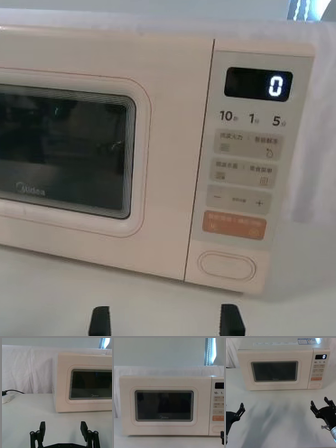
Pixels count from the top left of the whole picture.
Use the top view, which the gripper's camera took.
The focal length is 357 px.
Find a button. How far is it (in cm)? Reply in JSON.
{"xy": [227, 265], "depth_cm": 35.9}
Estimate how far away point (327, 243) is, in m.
0.511
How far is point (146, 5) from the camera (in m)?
0.731
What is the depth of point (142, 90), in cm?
31.5
